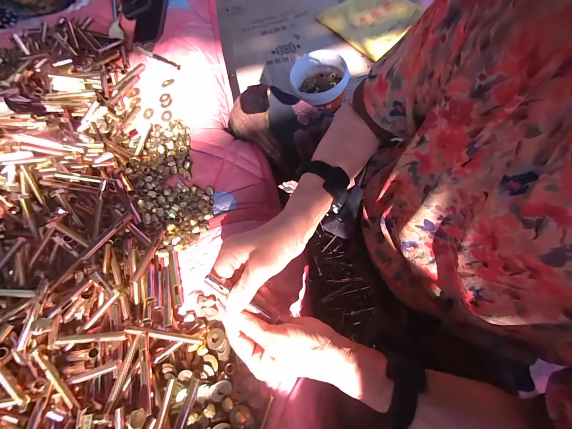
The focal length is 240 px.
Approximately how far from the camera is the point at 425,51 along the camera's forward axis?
0.22 meters

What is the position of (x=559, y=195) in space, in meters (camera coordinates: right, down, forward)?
(0.178, -0.012, 0.159)

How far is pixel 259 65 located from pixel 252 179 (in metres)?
1.09

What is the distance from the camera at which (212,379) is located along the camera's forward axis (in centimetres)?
29.8

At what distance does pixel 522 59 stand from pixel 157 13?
0.79 m

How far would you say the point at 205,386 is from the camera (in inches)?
11.39

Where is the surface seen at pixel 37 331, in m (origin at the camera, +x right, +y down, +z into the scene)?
(-0.296, 0.139, 0.291)

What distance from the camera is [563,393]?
196 millimetres

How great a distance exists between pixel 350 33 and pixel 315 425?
1.57 metres

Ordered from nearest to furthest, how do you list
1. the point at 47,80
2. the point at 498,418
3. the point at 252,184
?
1. the point at 498,418
2. the point at 252,184
3. the point at 47,80

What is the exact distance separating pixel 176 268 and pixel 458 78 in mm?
392

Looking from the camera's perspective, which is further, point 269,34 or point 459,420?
point 269,34

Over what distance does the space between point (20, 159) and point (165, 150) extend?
0.22 meters

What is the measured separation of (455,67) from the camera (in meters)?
0.20

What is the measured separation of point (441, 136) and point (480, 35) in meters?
0.08

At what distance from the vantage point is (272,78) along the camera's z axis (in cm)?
115.9

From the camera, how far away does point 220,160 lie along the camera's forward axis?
1.357 feet

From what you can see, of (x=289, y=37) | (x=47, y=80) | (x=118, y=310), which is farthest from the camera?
(x=289, y=37)

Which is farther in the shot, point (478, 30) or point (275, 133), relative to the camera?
point (275, 133)

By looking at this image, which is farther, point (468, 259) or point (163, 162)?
point (163, 162)

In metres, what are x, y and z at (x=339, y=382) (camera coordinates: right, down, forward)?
(0.052, 0.164, 0.238)

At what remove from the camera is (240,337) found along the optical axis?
26.4cm

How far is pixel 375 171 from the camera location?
0.44m
